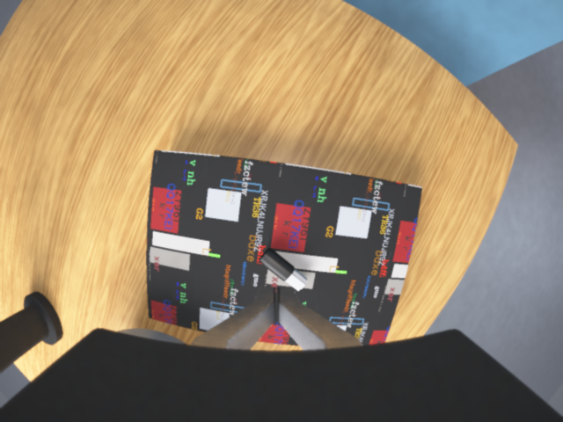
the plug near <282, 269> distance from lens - 0.194 m
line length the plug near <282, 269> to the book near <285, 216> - 0.043 m
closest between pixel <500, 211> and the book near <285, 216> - the book near <285, 216>
